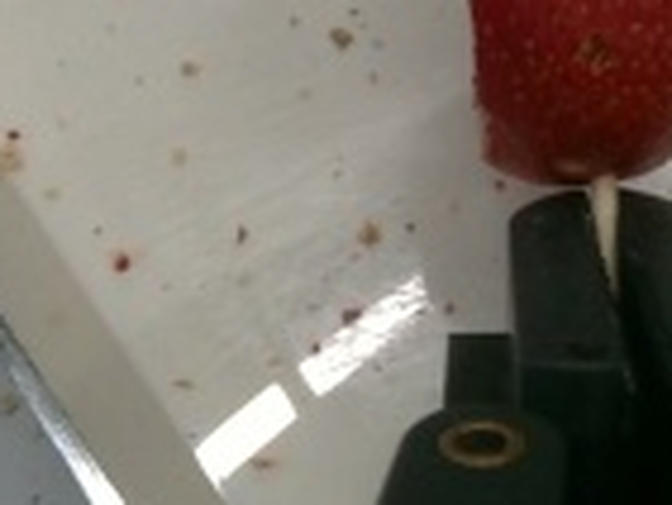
| Distance (the white square tray near <197, 7>, the spot at <259, 445>) (inches) | 2 |
| estimated depth of the white square tray near <197, 7> (inches) | 5 |
| distance from the thin wooden skewer near <602, 216> to the spot at <526, 402> (inches) | 1 |
| the spot at <545, 269> z distance from camera (inches) | 3 |
| nearer to lens (the thin wooden skewer near <602, 216> / the spot at <64, 78>) | thin wooden skewer near <602, 216> |
